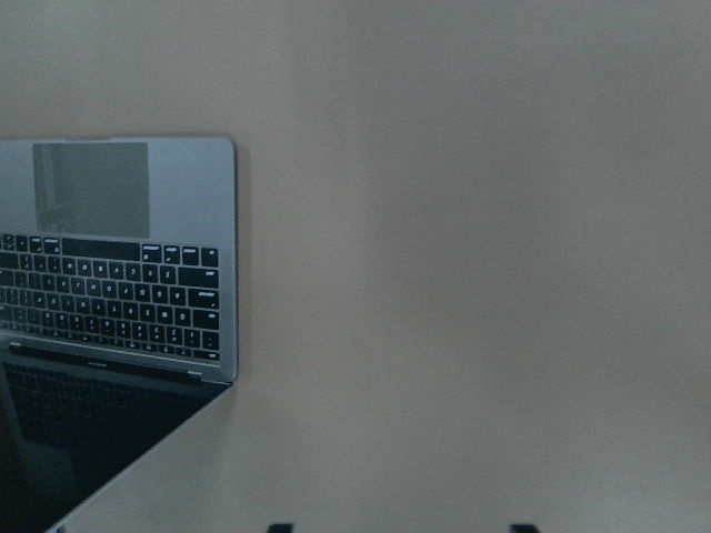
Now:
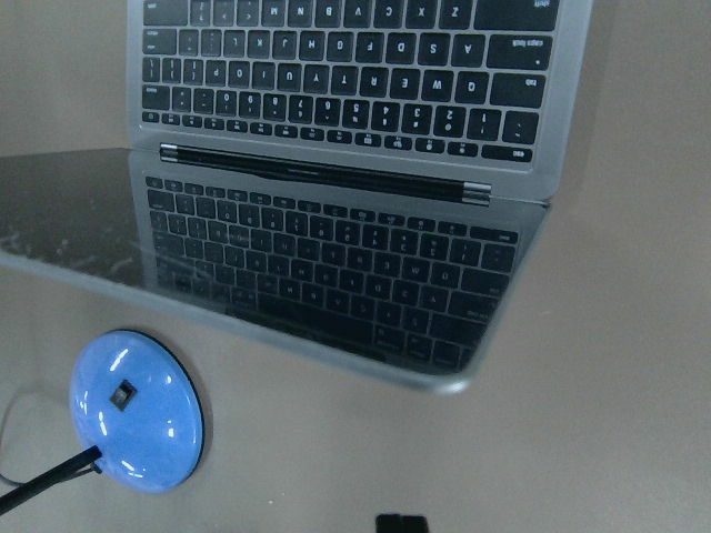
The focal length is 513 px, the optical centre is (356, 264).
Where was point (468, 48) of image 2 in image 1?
[177, 295]
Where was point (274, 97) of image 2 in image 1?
[76, 316]
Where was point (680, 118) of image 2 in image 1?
[289, 335]
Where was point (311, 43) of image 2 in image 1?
[93, 286]
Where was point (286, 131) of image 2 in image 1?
[85, 338]
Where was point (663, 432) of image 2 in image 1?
[316, 516]
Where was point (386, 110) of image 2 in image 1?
[139, 328]
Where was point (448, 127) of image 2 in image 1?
[174, 339]
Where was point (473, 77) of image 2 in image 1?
[183, 311]
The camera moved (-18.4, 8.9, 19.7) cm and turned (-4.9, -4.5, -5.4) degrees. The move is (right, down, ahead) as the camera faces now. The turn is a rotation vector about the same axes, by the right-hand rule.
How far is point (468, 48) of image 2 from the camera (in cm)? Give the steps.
Same point in image 1: (177, 295)
Lens distortion: small
With the camera's turn undone = (177, 295) rotated by (4.9, 4.5, 5.4) degrees = (221, 236)
Shift in x = 221 - 468 = -247 px
Pixels from centre = 221 - 356 = -135 px
Depth = (focal length * move right - pixels from centre * move ahead) / shift = (513 * (-18.4) - (-135) * 19.7) / (-247) = (-9439.2 - (-2659.5)) / (-247) = -6779.7 / (-247) = 27.4 cm
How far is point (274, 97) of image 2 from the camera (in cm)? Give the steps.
Same point in image 1: (76, 316)
Lens distortion: small
With the camera's turn undone = (76, 316) rotated by (4.9, 4.5, 5.4) degrees = (125, 247)
Shift in y = 247 - 97 = 150 px
Pixels from centre = 247 - 264 = -17 px
Depth = (focal length * move down - pixels from centre * move ahead) / shift = (513 * 8.9 - (-17) * 19.7) / 150 = (4565.7 - (-334.9)) / 150 = 4900.6 / 150 = 32.7 cm
